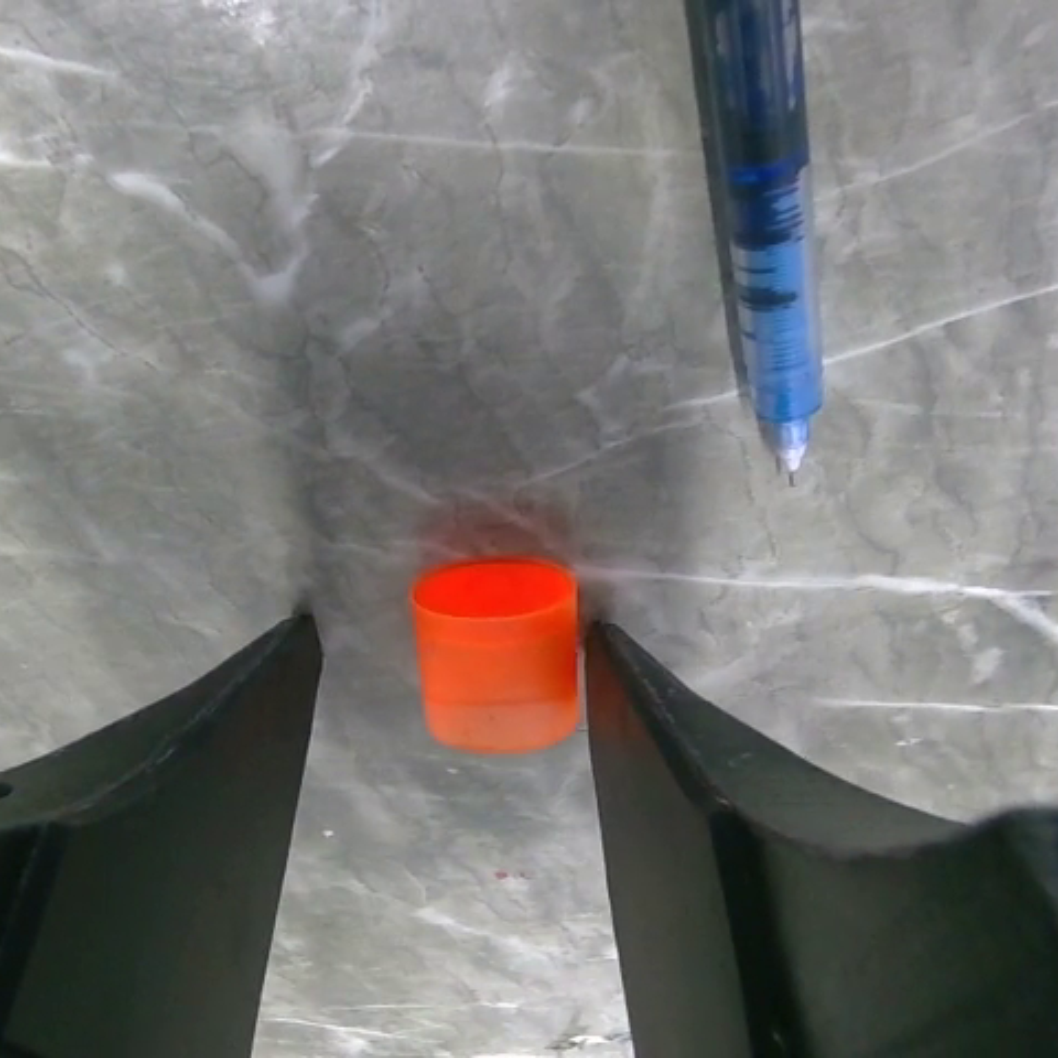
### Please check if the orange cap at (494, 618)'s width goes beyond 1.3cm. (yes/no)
yes

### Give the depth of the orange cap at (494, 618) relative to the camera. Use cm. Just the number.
13

